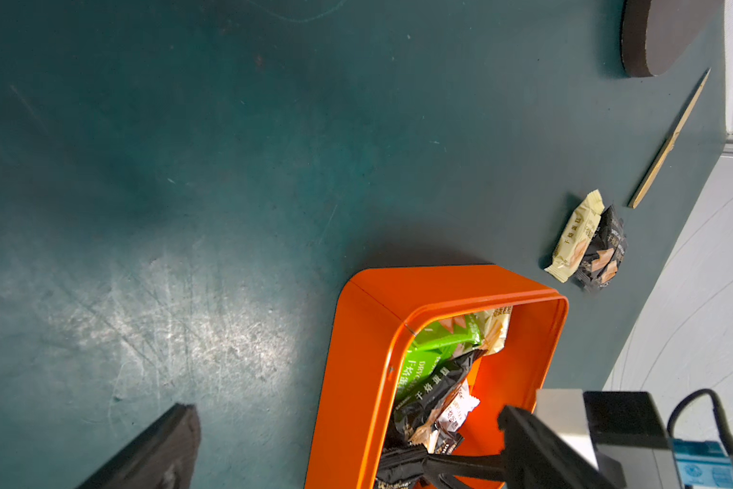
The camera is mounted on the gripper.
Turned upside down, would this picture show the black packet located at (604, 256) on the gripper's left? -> yes
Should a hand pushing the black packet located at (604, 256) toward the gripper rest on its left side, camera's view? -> no
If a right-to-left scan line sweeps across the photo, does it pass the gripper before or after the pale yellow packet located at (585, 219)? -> after
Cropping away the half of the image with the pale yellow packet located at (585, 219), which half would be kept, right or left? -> left
